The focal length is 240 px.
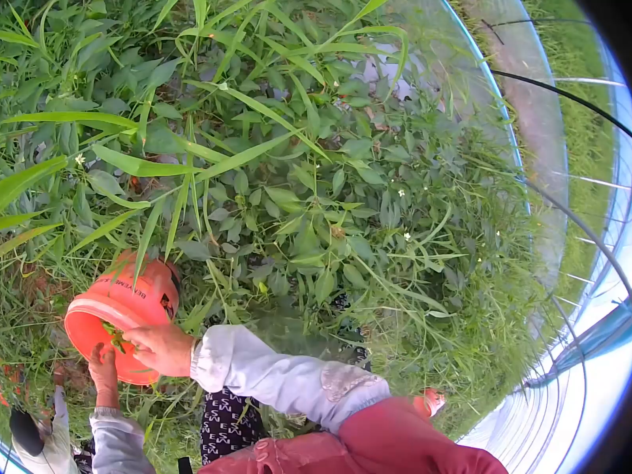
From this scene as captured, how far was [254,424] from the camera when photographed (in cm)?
39.0

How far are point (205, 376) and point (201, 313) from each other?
0.112m

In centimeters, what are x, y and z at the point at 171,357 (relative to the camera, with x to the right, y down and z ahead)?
(-18.0, 15.8, 24.2)

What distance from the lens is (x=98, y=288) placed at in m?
0.404

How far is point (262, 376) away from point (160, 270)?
0.503 m

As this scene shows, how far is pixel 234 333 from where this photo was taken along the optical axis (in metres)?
0.300

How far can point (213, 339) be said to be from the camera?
27.3 cm

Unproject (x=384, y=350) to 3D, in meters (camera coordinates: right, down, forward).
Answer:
(0.377, 0.594, 1.154)

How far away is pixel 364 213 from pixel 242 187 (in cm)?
21.1

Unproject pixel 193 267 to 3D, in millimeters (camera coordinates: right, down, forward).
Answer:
(-374, 95, 675)

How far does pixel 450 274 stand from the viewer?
0.607m

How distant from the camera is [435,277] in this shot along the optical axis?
32.16 inches

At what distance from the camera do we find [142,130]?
0.680 ft

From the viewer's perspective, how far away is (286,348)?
50.9 cm

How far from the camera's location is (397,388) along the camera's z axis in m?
1.439

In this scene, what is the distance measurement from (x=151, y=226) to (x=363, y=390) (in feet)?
1.087
